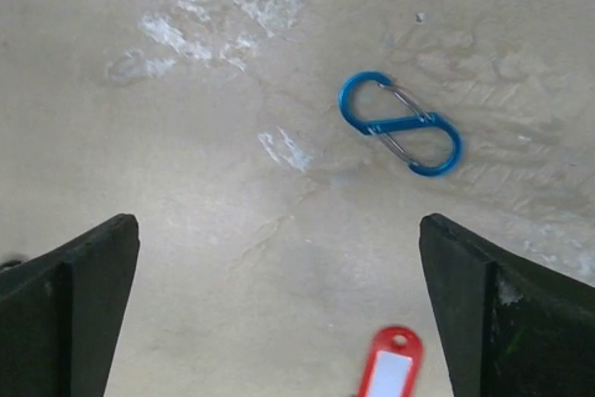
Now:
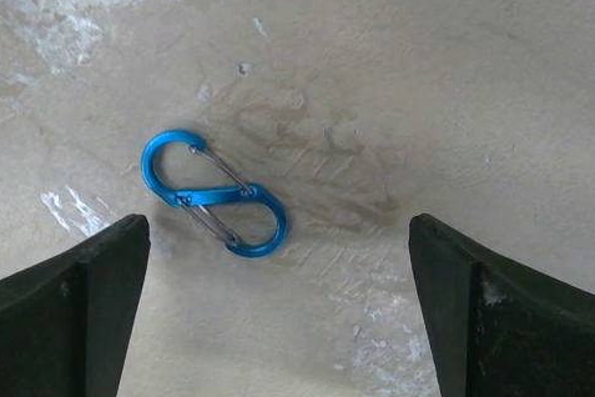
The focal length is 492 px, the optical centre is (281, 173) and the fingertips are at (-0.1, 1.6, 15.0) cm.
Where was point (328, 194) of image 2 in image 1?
[497, 119]
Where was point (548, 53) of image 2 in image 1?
out of view
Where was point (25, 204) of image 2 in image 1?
[246, 143]
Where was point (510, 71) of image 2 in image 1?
out of view
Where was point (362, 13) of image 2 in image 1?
out of view
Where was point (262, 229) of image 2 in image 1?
[439, 153]
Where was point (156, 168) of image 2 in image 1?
[350, 105]
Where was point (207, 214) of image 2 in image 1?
[392, 141]
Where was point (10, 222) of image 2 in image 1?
[234, 159]
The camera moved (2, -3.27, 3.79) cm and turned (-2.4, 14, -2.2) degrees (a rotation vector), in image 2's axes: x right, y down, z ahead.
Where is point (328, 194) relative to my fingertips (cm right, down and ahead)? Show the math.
Same point in image 1: (497, 119)
Lens distortion: small
Corrected for the turn = (497, 119) rotated by (2.4, -14, 2.2) degrees = (368, 108)
Parallax in y = 108 - 194 = -86 px
Pixels from centre = 108 - 173 = -65 px
Depth = (focal length * move down - pixels from centre * move ahead) / parallax = (492 * (-3.27) - (-65) * 3.79) / (-86) = (-1608.84 - (-246.35)) / (-86) = -1362.49 / (-86) = 15.8 cm
Right of the camera = (x - centre x) * depth / focal length = (328 - 281) * 15.8 / 492 = 1.5 cm
Down from the camera = (y - centre y) * depth / focal length = (194 - 173) * 15.8 / 492 = 0.7 cm
From the fingertips = (right, down, depth) - fingertips = (1.5, 0.7, 15.8) - (-0.1, 1.6, 15.0) = (1.6, -0.9, 0.8) cm
Is that point where the fingertips would close? maybe
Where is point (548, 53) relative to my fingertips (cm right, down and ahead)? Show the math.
Same point in image 1: out of view, so can't triangulate
Depth ≈ 14.6 cm
Right of the camera = (x - centre x) * depth / focal length = (548 - 281) * 14.6 / 492 = 7.9 cm
Down from the camera = (y - centre y) * depth / focal length = (53 - 173) * 14.6 / 492 = -3.6 cm
From the fingertips = (right, down, depth) - fingertips = (7.9, -3.6, 14.6) - (-0.1, 1.6, 15.0) = (8.0, -5.2, -0.4) cm
Is that point where the fingertips would close? no
